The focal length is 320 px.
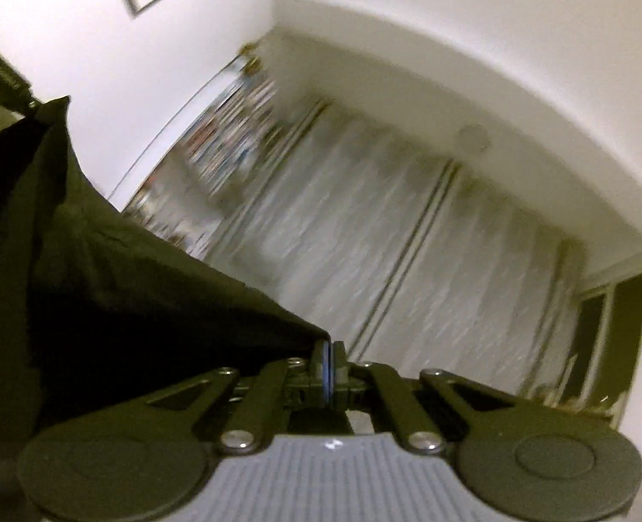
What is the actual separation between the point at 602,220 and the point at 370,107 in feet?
6.636

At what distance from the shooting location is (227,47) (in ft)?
4.715

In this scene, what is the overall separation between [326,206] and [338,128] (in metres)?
0.725

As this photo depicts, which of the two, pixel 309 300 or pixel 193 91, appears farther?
pixel 309 300

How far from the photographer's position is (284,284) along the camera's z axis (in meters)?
2.039

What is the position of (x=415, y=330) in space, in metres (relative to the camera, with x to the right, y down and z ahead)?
(0.583, 0.433, 1.892)

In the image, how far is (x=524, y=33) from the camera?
1.004 metres

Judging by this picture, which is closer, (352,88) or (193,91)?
(193,91)

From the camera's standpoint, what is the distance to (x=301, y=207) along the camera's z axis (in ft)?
7.241

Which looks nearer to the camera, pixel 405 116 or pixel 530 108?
pixel 530 108

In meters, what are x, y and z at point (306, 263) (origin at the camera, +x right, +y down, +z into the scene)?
(-0.096, 0.018, 2.077)

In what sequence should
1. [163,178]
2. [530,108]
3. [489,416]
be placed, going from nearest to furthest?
[489,416], [530,108], [163,178]

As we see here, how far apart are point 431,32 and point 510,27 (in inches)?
16.65

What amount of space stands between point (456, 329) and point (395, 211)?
907 mm

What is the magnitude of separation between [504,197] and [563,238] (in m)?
0.640

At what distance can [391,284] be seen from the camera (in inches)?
78.50

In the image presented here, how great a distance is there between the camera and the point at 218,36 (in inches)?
51.82

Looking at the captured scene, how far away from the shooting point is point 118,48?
34.08 inches

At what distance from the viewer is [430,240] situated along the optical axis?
6.794 feet

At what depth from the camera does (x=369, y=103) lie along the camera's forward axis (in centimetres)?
224.2

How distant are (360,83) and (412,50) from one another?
0.697m

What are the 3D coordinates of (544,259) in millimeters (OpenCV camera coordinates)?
(1708, -27, 2013)

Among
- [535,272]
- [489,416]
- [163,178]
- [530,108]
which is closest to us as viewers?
[489,416]
